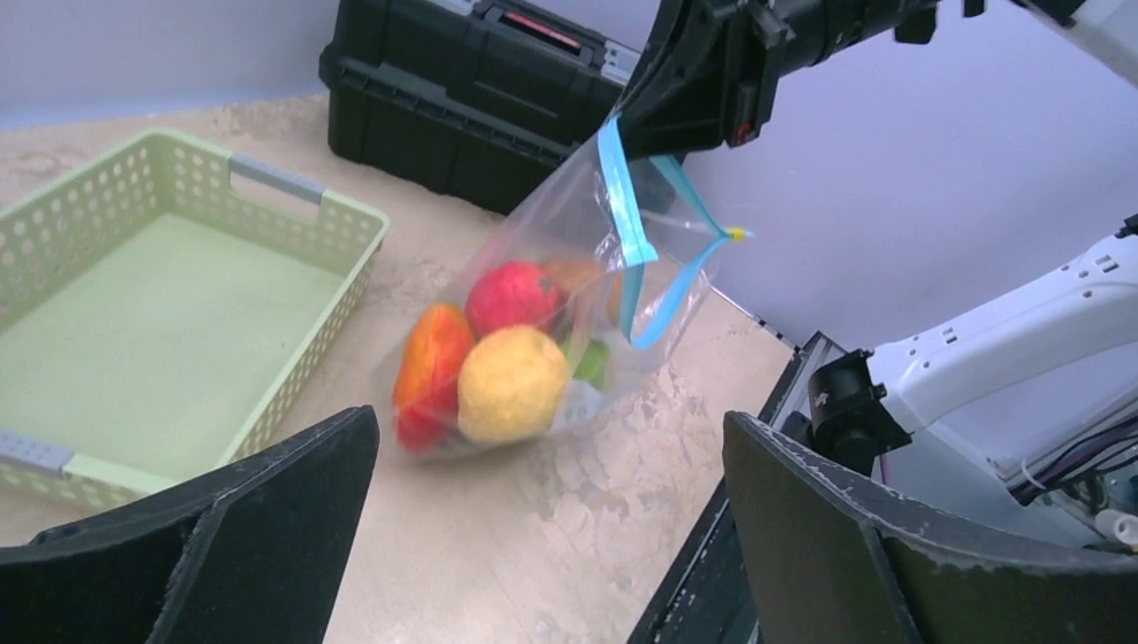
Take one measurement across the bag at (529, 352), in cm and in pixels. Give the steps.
Real size ≈ 25.9 cm
Edges: (438, 456), (686, 177)
Size in the image = sqrt((686 - 438)^2 + (456 - 177)^2) = 373 px
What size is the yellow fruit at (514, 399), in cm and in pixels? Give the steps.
Real size ≈ 7.7 cm
Edges: (514, 326), (514, 440)
Size in the image = 440 - 326 = 114 px
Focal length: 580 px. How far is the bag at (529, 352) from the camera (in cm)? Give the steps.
Distance from the camera = focal length * real size / size in the image = 580 * 25.9 / 373 = 40.3 cm
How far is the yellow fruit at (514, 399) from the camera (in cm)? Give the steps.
Distance from the camera = focal length * real size / size in the image = 580 * 7.7 / 114 = 39.2 cm
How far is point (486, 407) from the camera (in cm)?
37.1
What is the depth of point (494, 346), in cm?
37.7
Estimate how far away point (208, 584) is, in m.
0.079
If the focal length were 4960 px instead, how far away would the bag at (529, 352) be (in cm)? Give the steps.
Distance from the camera = focal length * real size / size in the image = 4960 * 25.9 / 373 = 344.4 cm
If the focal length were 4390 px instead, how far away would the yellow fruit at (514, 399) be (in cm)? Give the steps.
Distance from the camera = focal length * real size / size in the image = 4390 * 7.7 / 114 = 296.5 cm
